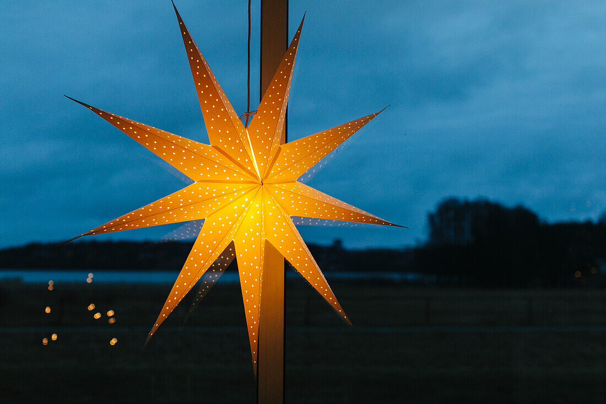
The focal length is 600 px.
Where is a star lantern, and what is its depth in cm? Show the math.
Position in the image: (241, 190)
Edges: (177, 11), (255, 372)
Apparent span = sqrt((255 - 177)**2 + (372 - 11)**2) = 369 px
Actual span ~ 57.0 cm
Distance = focal length * actual span / apparent span = 600 * 57.0 / 369 = 92.7 cm
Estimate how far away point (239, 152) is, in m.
0.882
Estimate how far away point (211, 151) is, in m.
0.896
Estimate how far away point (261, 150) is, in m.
0.891
